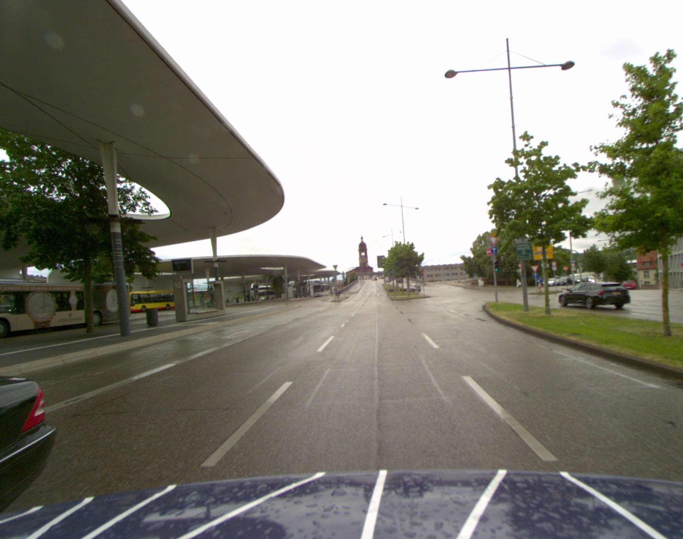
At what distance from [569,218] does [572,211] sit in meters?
0.38

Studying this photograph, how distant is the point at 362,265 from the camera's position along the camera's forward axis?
71.8 meters

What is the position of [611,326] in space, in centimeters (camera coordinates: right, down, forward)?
(922, 191, 1080)

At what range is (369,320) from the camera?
18.3m

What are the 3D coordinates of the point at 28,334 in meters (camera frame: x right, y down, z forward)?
(-17.42, 3.81, 22.11)

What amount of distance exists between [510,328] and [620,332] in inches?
139

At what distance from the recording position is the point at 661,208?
7131 millimetres

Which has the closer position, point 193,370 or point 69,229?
point 193,370

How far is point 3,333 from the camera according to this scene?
19749 mm

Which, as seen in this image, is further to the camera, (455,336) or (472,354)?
(455,336)

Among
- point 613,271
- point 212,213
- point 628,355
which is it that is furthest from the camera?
point 613,271

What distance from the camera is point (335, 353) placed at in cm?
943

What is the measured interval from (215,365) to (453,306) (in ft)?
69.8

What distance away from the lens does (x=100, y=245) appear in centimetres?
1735

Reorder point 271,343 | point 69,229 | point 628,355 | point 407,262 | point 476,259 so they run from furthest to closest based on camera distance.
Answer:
point 476,259
point 407,262
point 69,229
point 271,343
point 628,355

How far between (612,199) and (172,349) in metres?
12.7

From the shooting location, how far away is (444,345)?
9703mm

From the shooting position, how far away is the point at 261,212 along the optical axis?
27.2 meters

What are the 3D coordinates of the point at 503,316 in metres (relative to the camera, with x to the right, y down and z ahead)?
(7.77, 2.21, 15.79)

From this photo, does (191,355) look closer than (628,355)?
No

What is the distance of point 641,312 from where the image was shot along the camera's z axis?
15.2 m

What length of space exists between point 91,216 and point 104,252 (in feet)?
5.36

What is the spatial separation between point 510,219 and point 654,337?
7.97 metres
